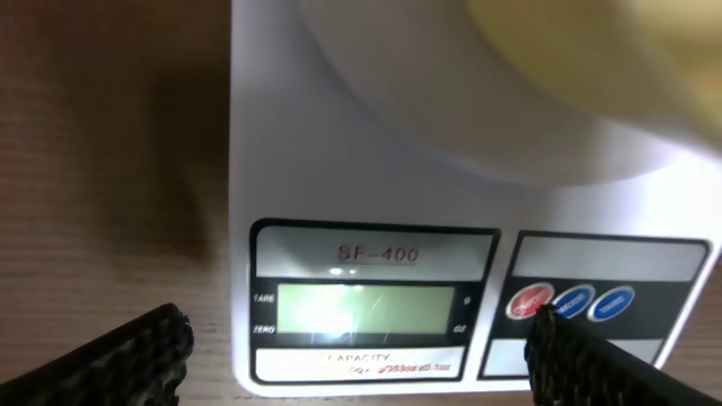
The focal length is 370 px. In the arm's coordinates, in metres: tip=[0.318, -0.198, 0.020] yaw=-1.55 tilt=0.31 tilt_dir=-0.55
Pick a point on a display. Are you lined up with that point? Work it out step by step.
Display: at (359, 308)
Going straight down, the gripper lands at: (354, 313)
Gap right in the picture: about 0.001 m
Gap up in the picture: about 0.002 m
Picture right, in the arm's axes = (cos(yaw), sin(yaw)) = (cos(-1.55), sin(-1.55)) = (0.021, -1.000)
Picture up, in the arm's axes = (-sin(yaw), cos(yaw)) = (1.000, 0.021)
Move = gap right * picture right + gap up * picture up = 0.001 * (0.021, -1.000) + 0.002 * (1.000, 0.021) = (0.002, -0.001) m
Target = tip + move = (0.318, -0.198) + (0.002, -0.001) = (0.320, -0.199) m
Length of the move = sqrt(0.002^2 + (-0.001)^2) = 0.002 m
Lined up (within 0.02 m)? 0.002 < 0.02, so yes
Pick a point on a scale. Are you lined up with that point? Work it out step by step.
Scale: at (372, 192)
Going straight down, the gripper lands at: (354, 313)
Gap right in the picture: about 0.004 m
Gap up in the picture: about 0.037 m
Picture right, in the arm's axes = (cos(yaw), sin(yaw)) = (cos(-1.55), sin(-1.55)) = (0.021, -1.000)
Picture up, in the arm's axes = (-sin(yaw), cos(yaw)) = (1.000, 0.021)
Move = gap right * picture right + gap up * picture up = 0.004 * (0.021, -1.000) + 0.037 * (1.000, 0.021) = (0.037, -0.003) m
Target = tip + move = (0.318, -0.198) + (0.037, -0.003) = (0.355, -0.201) m
Length of the move = sqrt(0.037^2 + (-0.003)^2) = 0.037 m
Lined up (within 0.02 m)? 0.037 >= 0.02, so no
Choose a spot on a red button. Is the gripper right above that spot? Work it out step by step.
Red button: at (529, 302)
Going straight down, the gripper lands at: (354, 313)
Gap right in the picture: about 0.055 m
Gap up in the picture: about 0.000 m
Picture right, in the arm's axes = (cos(yaw), sin(yaw)) = (cos(-1.55), sin(-1.55)) = (0.021, -1.000)
Picture up, in the arm's axes = (-sin(yaw), cos(yaw)) = (1.000, 0.021)
Move = gap right * picture right + gap up * picture up = 0.055 * (0.021, -1.000) + 0.000 * (1.000, 0.021) = (0.001, -0.055) m
Target = tip + move = (0.318, -0.198) + (0.001, -0.055) = (0.319, -0.253) m
Length of the move = sqrt(0.001^2 + (-0.055)^2) = 0.055 m
Lined up (within 0.02 m)? 0.055 >= 0.02, so no
